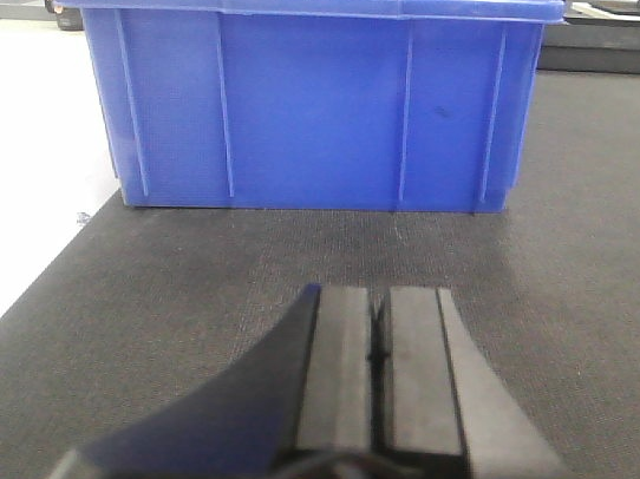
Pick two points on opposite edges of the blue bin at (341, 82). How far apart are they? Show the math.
Actual size ≈ 32.2 cm
Endpoints: (95, 79), (533, 86)
Apparent size = √((533 − 95)² + (86 − 79)²) = 438 px
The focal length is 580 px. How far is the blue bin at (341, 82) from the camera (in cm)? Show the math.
Depth = focal length × actual size ÷ apparent size = 580 × 32.2 ÷ 438 = 42.6 cm
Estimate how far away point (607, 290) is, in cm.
38.7
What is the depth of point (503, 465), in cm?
6.7
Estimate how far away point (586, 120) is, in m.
0.758
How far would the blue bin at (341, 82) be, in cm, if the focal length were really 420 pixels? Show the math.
Depth = focal length × actual size ÷ apparent size = 420 × 32.2 ÷ 438 = 30.9 cm
